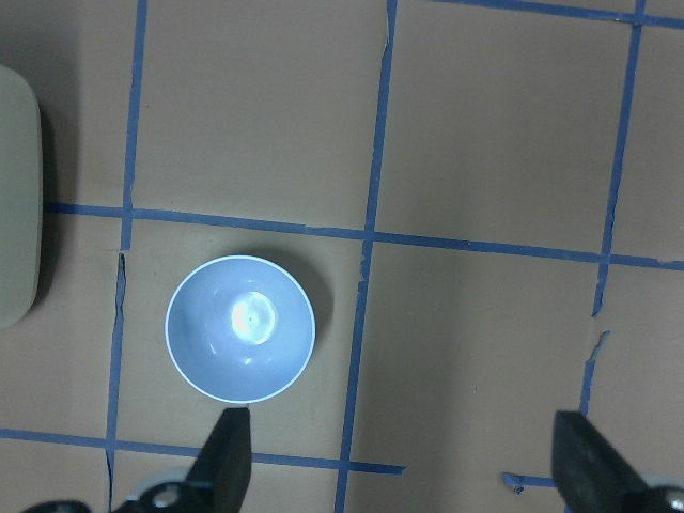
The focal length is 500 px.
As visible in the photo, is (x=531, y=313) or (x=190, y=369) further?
(x=531, y=313)

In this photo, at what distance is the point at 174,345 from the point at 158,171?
0.572ft

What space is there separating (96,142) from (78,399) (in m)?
0.263

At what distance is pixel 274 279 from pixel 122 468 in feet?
0.856

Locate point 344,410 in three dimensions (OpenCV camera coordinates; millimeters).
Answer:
(0, 158, 515)

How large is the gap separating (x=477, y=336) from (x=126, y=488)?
39.9 cm

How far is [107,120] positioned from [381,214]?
288 millimetres

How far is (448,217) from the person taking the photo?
501mm

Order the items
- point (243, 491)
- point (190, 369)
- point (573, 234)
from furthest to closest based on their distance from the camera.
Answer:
point (573, 234) → point (190, 369) → point (243, 491)

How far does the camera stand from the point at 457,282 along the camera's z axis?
50.5 centimetres

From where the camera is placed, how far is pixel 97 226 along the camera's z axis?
0.500 m

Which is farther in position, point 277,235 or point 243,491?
point 277,235

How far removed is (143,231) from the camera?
50.1 cm

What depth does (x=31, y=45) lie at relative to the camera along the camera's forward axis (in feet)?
1.596

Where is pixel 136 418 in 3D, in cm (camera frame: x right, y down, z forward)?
(-21.6, 16.6, 51.4)

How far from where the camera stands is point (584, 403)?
20.23 inches

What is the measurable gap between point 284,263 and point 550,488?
1.201ft

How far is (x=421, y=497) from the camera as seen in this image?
0.521 meters

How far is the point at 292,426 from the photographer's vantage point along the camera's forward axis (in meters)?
0.517

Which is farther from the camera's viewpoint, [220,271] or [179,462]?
[179,462]

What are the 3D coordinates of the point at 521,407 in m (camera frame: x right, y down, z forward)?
(0.183, 0.155, 0.514)

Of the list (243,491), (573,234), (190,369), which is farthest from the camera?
(573,234)

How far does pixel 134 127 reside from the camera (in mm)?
493
